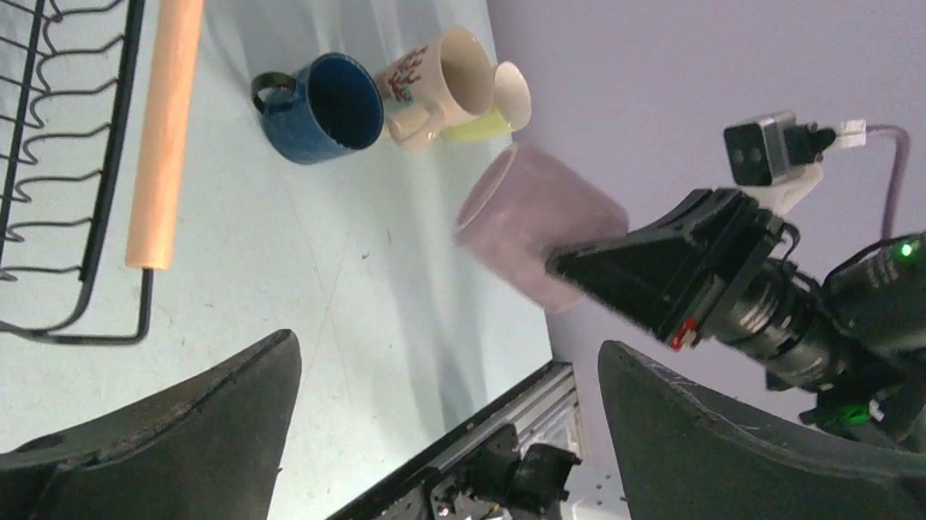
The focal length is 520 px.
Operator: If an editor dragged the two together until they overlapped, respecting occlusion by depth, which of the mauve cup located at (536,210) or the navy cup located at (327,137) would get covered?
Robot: the navy cup
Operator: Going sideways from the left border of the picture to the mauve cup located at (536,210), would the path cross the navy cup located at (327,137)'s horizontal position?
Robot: yes
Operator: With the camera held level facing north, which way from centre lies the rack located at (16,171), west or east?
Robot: west
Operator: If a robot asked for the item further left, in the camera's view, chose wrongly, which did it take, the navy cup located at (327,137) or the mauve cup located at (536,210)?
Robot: the mauve cup
